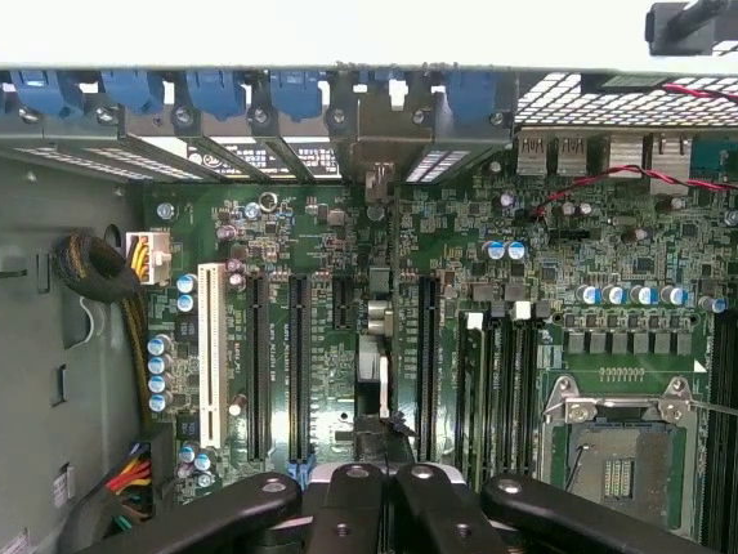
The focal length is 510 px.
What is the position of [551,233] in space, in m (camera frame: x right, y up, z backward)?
(0.086, 0.020, -0.240)

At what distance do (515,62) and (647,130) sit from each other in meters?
0.146

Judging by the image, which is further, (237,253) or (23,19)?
(237,253)

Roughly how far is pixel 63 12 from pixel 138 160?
0.283ft

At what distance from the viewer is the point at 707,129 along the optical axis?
0.680 ft

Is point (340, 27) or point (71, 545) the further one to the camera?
point (71, 545)

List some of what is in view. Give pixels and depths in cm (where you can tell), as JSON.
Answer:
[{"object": "gpu", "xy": [376, 344]}, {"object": "processor socket", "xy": [621, 455], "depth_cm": 25.0}]

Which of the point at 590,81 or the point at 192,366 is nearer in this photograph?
the point at 590,81

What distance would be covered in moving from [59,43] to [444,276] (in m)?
0.186

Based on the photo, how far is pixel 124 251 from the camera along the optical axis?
0.747 feet

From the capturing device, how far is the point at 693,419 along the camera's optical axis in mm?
250

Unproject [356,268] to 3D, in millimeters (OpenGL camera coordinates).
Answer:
(-6, 4, -243)

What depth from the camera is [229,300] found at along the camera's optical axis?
0.242m

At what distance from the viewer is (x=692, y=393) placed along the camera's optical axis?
0.821ft

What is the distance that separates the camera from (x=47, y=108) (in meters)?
0.122

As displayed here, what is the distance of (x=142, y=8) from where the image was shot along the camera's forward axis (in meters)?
0.088

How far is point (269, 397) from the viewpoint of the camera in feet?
0.807

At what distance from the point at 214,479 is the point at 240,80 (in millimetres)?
200
